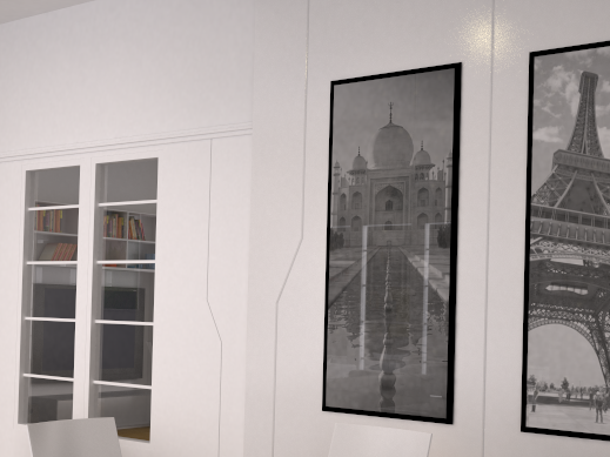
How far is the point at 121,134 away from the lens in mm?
6924

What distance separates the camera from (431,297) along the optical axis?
5209mm

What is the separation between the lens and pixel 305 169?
19.0 feet

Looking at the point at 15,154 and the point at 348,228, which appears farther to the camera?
the point at 15,154

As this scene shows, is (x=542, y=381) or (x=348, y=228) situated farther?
(x=348, y=228)

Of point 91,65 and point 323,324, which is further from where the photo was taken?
point 91,65

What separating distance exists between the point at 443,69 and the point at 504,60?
32 centimetres

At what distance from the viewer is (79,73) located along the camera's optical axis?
7.23 m

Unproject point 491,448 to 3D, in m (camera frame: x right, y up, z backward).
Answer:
(0.89, -1.05, -4.97)

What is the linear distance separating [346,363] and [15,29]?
3.90 m

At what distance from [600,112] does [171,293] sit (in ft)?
9.65

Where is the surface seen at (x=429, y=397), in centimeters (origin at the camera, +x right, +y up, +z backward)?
(62, -84, -517)

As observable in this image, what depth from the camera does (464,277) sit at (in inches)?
202

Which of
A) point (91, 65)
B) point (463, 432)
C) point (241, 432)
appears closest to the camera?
point (463, 432)

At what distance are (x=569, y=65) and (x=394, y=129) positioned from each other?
0.95 meters

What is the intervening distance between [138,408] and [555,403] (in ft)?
9.75

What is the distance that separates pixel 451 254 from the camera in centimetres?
517

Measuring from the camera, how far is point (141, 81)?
22.4 ft

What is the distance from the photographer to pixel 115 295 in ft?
22.7

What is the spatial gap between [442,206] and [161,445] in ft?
8.27

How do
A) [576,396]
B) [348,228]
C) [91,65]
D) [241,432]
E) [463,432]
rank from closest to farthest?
1. [576,396]
2. [463,432]
3. [348,228]
4. [241,432]
5. [91,65]

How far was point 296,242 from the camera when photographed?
18.9ft

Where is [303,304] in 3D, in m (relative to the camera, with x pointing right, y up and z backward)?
(-0.01, -0.42, -5.70)
